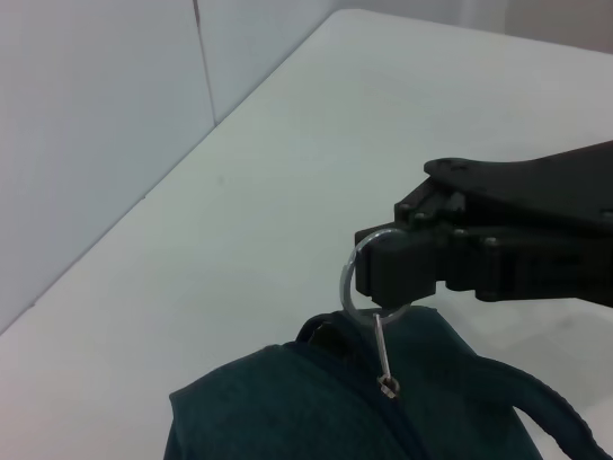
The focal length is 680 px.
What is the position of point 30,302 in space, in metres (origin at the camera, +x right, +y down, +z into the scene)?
(-0.196, 0.052, 0.484)

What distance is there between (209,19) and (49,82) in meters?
0.172

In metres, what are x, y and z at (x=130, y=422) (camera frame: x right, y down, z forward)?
(-0.108, 0.117, 0.415)

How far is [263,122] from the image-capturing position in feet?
2.086

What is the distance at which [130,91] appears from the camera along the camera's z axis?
19.85 inches

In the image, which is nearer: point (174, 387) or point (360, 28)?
point (174, 387)

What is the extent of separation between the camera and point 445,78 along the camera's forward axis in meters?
0.677

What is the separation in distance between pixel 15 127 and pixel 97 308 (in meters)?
0.137

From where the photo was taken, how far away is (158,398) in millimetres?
426

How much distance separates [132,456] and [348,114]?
36.8 centimetres

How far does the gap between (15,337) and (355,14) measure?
0.506 meters

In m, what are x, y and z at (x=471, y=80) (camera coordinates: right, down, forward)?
(0.158, -0.143, 0.672)

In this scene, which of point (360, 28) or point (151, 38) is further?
point (360, 28)

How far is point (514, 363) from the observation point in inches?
17.13

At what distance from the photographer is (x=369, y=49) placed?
28.37 inches

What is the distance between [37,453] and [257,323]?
15.7cm

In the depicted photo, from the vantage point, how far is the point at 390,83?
26.53 inches

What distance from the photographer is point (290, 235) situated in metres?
0.528

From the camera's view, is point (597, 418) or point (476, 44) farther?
point (476, 44)

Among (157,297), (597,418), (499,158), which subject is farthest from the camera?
(499,158)

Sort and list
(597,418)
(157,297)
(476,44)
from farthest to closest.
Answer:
1. (476,44)
2. (157,297)
3. (597,418)

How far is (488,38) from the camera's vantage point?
2.378ft

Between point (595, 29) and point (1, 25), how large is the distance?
41.47 inches
